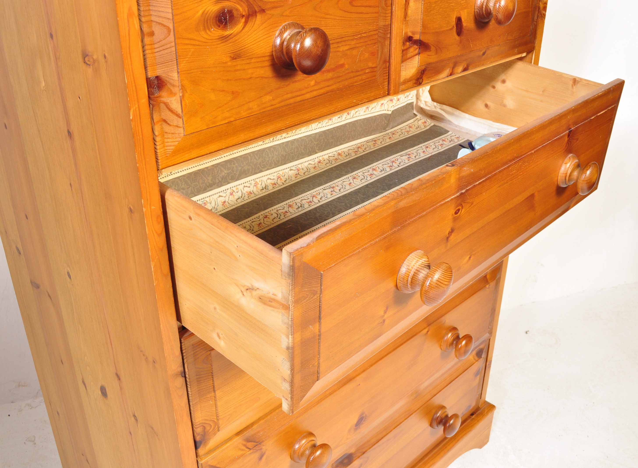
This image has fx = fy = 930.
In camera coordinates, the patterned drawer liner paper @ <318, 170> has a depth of 65.9 inches.
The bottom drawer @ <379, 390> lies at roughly 66.2 inches from the camera.
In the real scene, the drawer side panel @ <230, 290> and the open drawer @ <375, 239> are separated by 7.6 inches, point to point.
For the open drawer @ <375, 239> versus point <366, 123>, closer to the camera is the open drawer @ <375, 239>.
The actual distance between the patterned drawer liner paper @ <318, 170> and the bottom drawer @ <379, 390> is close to 16.3 inches.
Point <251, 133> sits 48.1 inches from the camera.
